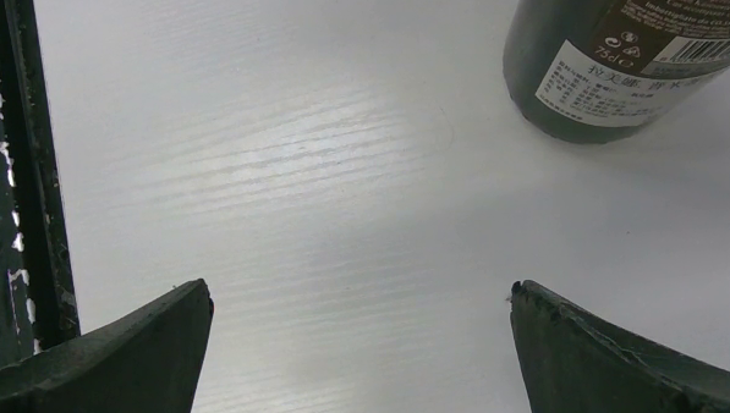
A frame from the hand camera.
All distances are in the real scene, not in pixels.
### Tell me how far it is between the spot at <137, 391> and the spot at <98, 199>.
About 18.3 centimetres apart.

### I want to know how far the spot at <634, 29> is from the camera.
Its depth is about 13.7 centimetres.

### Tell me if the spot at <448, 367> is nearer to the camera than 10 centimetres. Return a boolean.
False

